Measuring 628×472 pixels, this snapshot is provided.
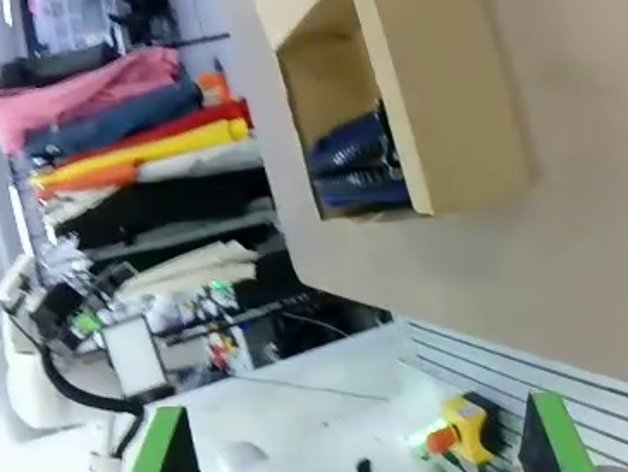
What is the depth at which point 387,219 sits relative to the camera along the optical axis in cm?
49.3

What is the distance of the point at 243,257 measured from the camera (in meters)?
2.13

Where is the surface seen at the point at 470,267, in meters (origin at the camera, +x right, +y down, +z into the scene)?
(0.139, 0.028, 0.543)

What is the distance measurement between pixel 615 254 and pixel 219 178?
70.06 inches

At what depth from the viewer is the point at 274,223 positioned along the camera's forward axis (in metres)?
2.17

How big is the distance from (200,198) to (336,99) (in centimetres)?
147.9

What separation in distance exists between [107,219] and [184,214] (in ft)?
0.85

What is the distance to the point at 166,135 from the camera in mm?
1939

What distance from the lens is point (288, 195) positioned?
3.355ft

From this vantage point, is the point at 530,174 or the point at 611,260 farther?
the point at 530,174

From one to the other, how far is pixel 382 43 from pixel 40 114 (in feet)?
6.20

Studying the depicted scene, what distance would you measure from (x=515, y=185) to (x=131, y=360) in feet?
3.92

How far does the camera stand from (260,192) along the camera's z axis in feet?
6.95

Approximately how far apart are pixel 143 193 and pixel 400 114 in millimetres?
1702

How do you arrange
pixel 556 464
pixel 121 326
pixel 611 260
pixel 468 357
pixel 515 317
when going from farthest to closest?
1. pixel 121 326
2. pixel 468 357
3. pixel 515 317
4. pixel 611 260
5. pixel 556 464

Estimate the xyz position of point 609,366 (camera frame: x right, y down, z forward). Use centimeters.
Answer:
(20.4, 9.0, 39.3)

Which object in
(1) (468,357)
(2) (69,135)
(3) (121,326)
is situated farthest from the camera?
(2) (69,135)

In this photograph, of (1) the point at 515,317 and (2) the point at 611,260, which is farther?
(1) the point at 515,317

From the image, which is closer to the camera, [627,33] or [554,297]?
[627,33]

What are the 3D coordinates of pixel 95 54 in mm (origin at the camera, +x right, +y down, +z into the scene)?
(-780, -640, 2069)

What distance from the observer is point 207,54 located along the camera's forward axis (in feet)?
16.83

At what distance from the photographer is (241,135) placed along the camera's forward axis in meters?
2.00

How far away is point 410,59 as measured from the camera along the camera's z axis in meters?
0.39
